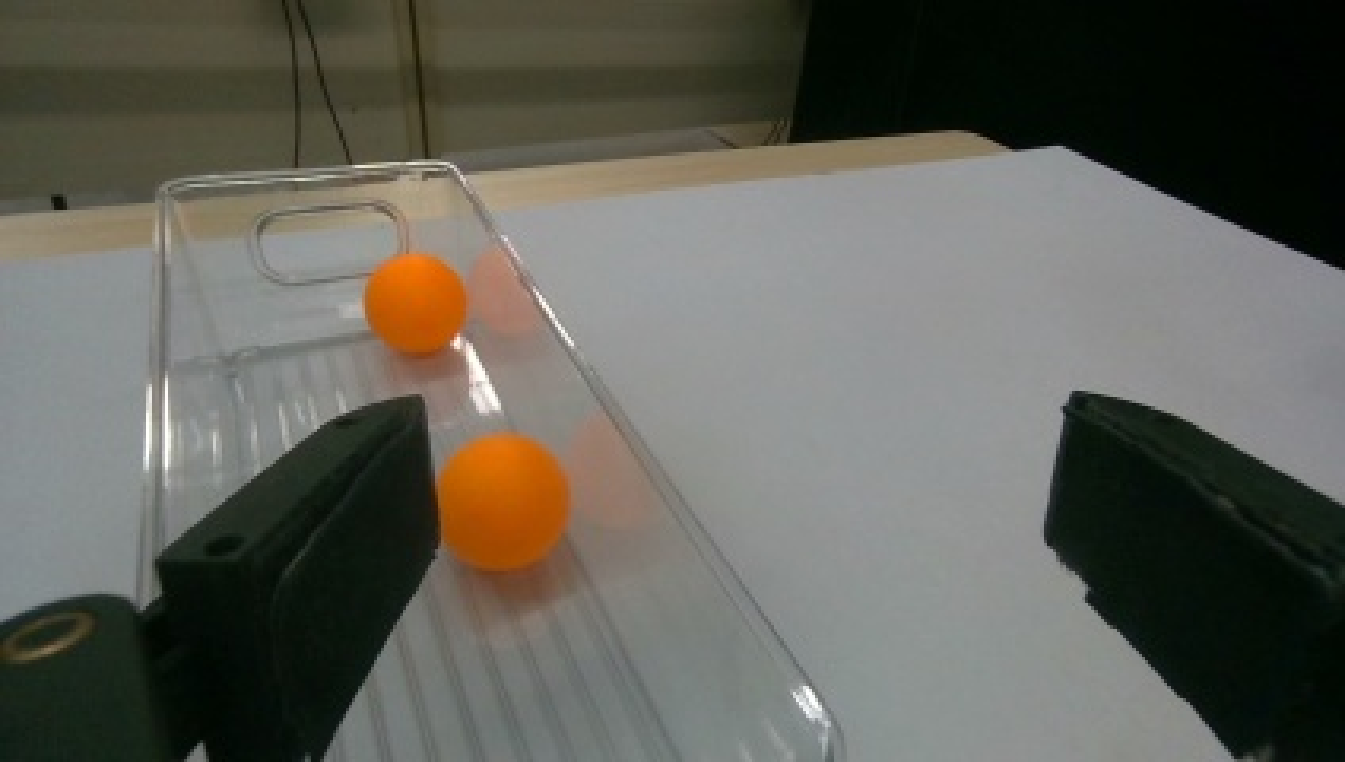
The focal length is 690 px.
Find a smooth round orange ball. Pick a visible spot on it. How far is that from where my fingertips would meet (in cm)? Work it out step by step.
Where the fingertips would meet: pixel (731, 427), depth ≈ 11.4 cm
Smooth round orange ball: pixel (413, 287), depth ≈ 25.0 cm
Ahead = object depth − fingertip depth = 25.0 − 11.4 = 13.6 cm
Right of the fingertips ≈ -10.4 cm
Down from the fingertips ≈ -4.2 cm
Distance = √(ahead² + right² + down²) = √(13.6² + (-10.4)² + (-4.2)²) = 17.6 cm
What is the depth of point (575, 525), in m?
0.233
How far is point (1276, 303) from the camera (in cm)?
43.7
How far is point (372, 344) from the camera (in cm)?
29.3
